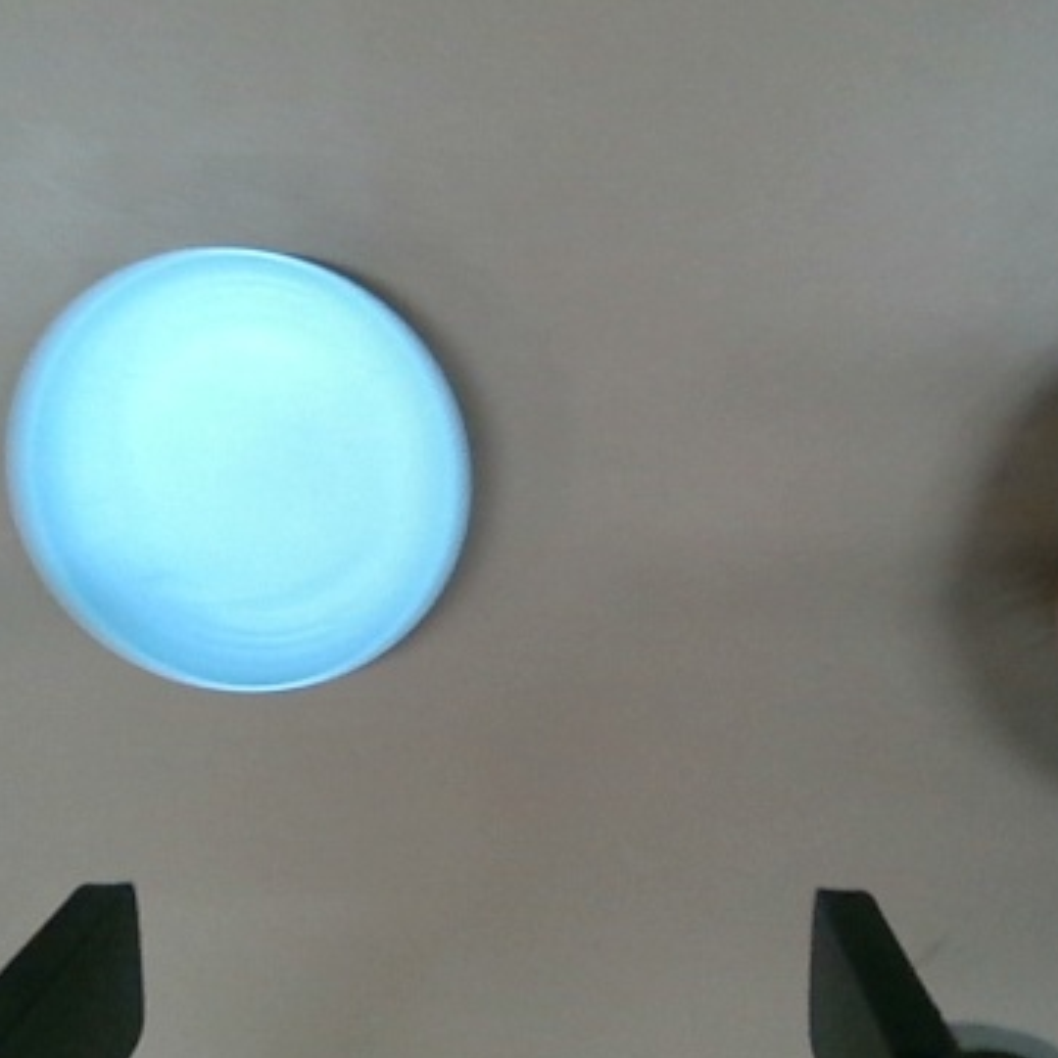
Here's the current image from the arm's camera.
The real-world width of the blue plate is close to 20.2 cm.
